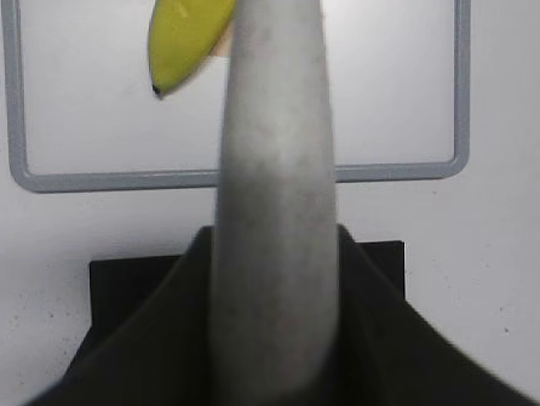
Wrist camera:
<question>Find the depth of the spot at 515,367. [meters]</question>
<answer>0.328 m</answer>
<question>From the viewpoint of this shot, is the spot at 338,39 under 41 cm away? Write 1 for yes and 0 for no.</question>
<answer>1</answer>
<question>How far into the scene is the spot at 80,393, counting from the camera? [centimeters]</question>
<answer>7.0 cm</answer>
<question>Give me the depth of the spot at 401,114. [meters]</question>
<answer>0.294 m</answer>
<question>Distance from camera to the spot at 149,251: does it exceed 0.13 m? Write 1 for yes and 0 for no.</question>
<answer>1</answer>
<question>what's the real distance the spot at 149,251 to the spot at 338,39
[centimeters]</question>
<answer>14.1 cm</answer>
